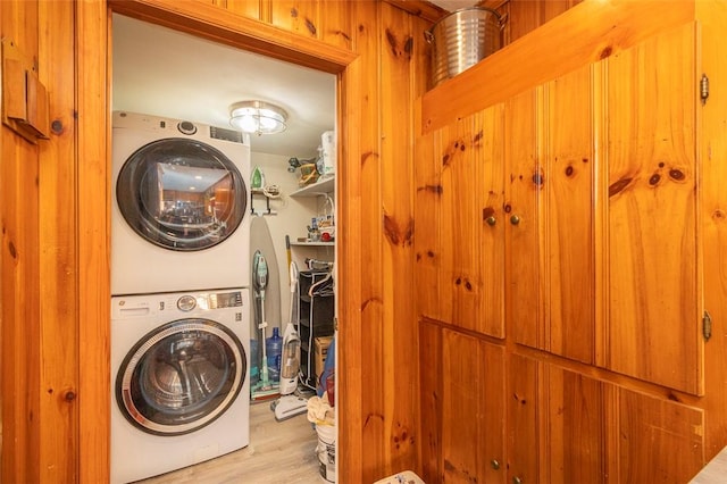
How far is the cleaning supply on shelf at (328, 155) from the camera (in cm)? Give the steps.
Endpoints: (327, 130), (328, 174)
True size ≈ 33.8 cm
Size in pixels = √((328 − 327)² + (174 − 130)²) = 44 px
Focal length ≈ 310 px
Distance from the camera = focal length × true size ÷ size in pixels = 310 × 33.8 ÷ 44 = 238.1 cm
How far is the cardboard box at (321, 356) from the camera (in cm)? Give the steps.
Endpoints: (329, 336), (316, 378)
True size ≈ 38.7 cm
Size in pixels = √((329 − 316)² + (378 − 336)²) = 44 px
Distance from the camera = focal length × true size ÷ size in pixels = 310 × 38.7 ÷ 44 = 272.7 cm
